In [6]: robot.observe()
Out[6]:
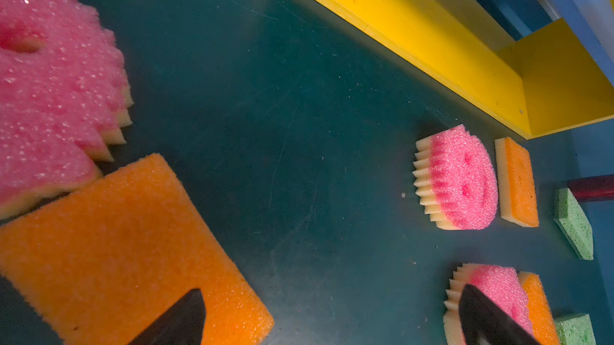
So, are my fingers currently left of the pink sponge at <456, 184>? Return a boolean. True
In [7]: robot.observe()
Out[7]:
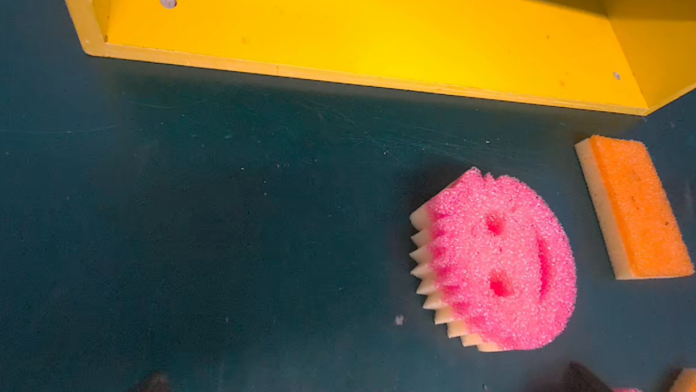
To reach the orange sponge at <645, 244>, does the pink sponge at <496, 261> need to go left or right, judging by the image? Right
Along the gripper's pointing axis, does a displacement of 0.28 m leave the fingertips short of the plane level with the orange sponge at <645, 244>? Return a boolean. False
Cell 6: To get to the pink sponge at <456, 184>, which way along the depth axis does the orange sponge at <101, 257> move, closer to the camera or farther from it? Farther
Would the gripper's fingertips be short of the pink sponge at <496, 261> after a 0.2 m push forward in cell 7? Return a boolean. False
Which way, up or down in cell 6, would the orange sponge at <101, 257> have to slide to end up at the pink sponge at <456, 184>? Up
